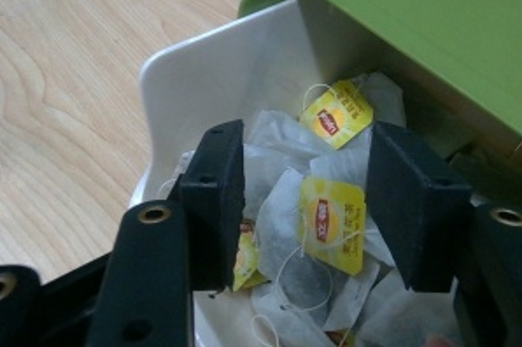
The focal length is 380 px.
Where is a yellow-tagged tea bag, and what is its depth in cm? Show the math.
Position in the image: (333, 200)
Edge pixels: (328, 262), (334, 181)
Size in pixels = √((334 - 328)² + (262 - 181)²) = 81 px
True size ≈ 2.9 cm
Distance from the camera = focal length × true size / size in pixels = 380 × 2.9 / 81 = 13.6 cm
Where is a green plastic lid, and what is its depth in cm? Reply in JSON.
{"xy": [503, 2], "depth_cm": 12.6}
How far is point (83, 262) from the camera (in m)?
0.20
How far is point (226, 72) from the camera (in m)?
0.14
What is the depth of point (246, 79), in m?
0.15
